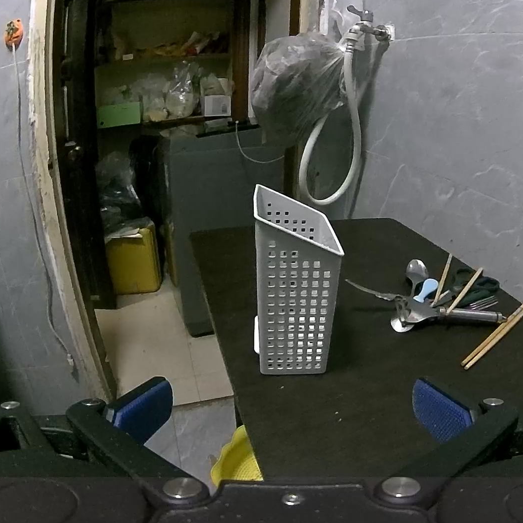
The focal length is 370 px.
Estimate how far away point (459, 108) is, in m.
0.598
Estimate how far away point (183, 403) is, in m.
1.275
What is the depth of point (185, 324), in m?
1.600
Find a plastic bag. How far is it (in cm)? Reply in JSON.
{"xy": [297, 74], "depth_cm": 70.3}
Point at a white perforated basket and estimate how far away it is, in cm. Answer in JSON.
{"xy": [297, 247], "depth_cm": 31.5}
